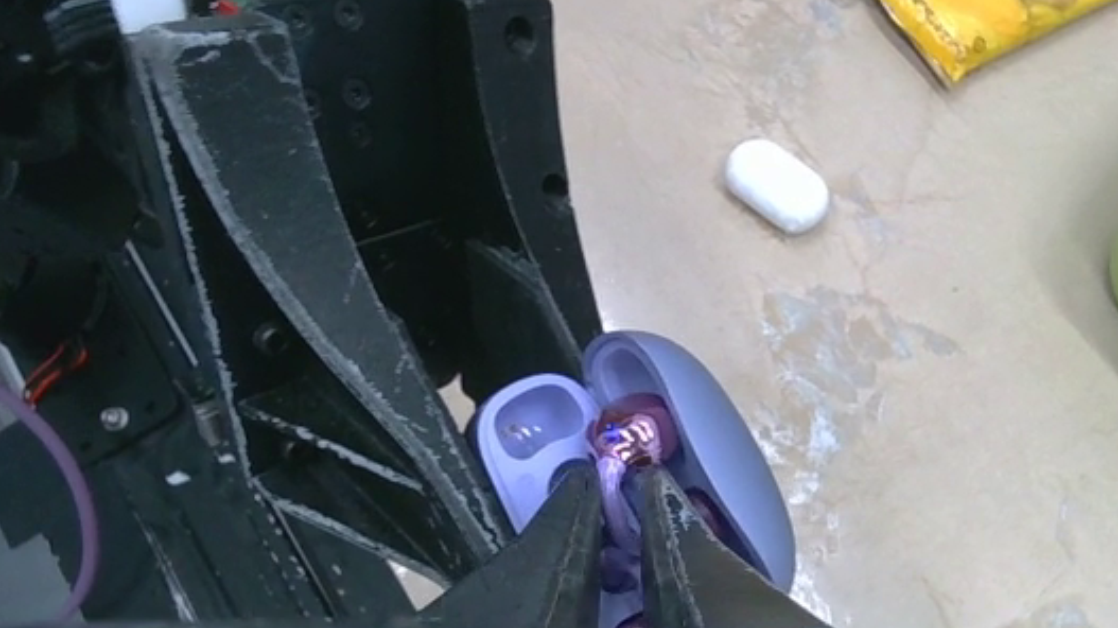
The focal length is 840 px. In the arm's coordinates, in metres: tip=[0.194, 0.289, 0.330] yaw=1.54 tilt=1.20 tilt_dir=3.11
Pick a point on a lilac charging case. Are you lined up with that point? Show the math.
Lilac charging case: at (715, 467)
Spot straight below the gripper: (620, 484)
Offset right in the image ~ 0.016 m
Offset up in the image ~ 0.001 m
Image right, in the arm's axes = (cos(yaw), sin(yaw)) = (cos(1.54), sin(1.54)) = (0.031, 1.000)
Image up, in the arm's axes = (-sin(yaw), cos(yaw)) = (-1.000, 0.031)
Move = offset right * image right + offset up * image up = 0.016 * (0.031, 1.000) + 0.001 * (-1.000, 0.031) = (-0.001, 0.016) m
New position = tip + move = (0.194, 0.289) + (-0.001, 0.016) = (0.193, 0.305) m
Distance to move = sqrt((-0.001)**2 + 0.016**2) = 0.016 m
Lined up (within 0.02 m)? 0.016 < 0.02, so yes
